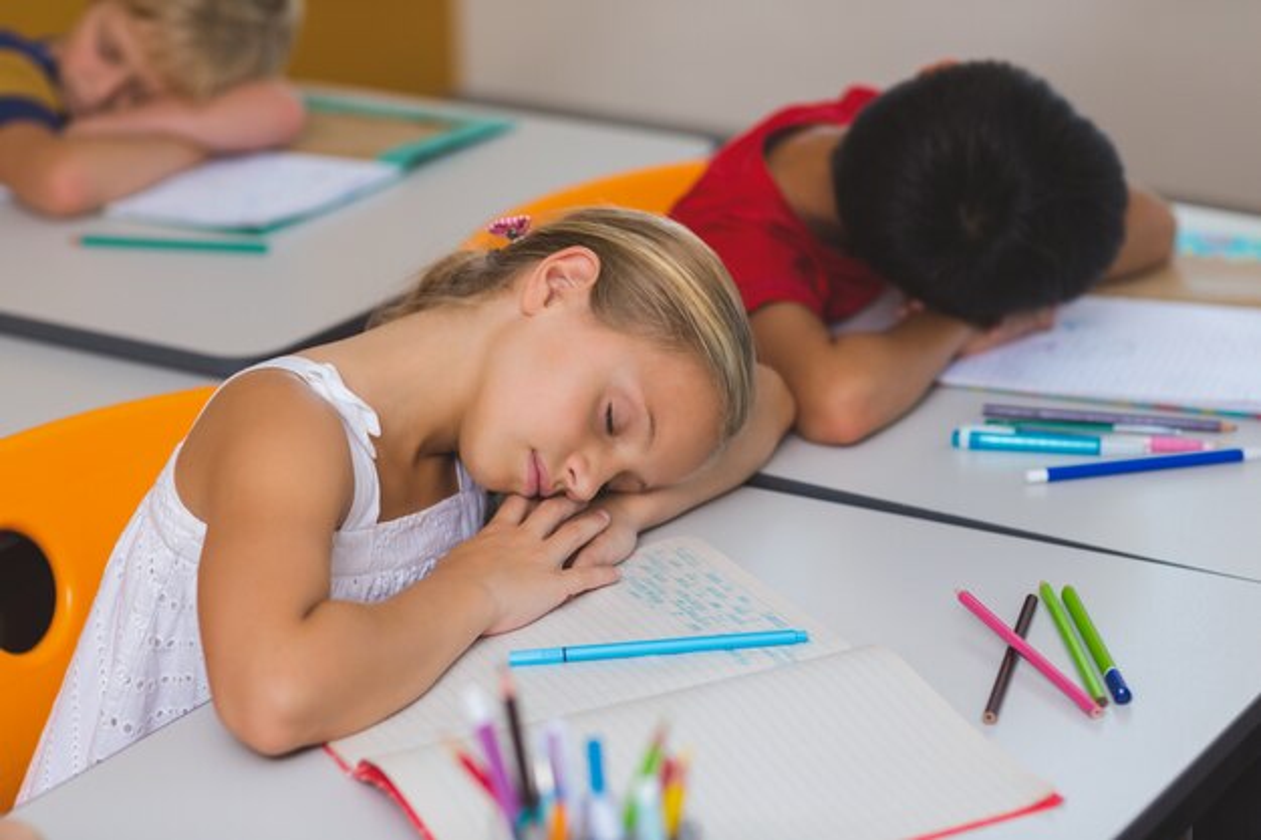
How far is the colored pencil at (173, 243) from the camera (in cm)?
208.2
